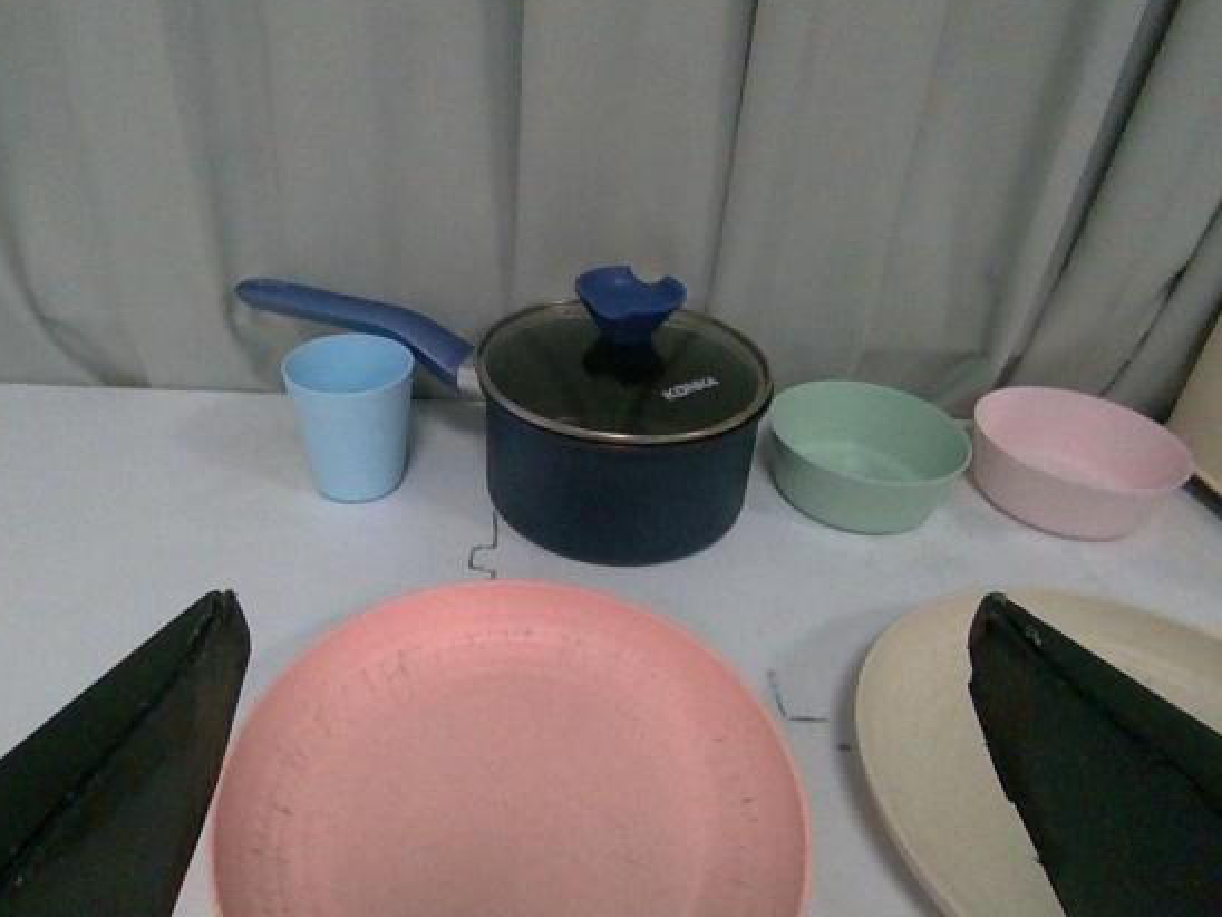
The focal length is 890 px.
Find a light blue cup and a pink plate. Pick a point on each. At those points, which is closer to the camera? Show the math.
Light blue cup: at (357, 442), depth ≈ 52.0 cm
Pink plate: at (496, 755), depth ≈ 39.1 cm
Depths: 39.1 < 52.0
Closer to the camera: pink plate
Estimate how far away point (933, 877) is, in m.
0.321
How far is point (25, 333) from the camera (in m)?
0.628
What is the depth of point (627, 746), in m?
0.397
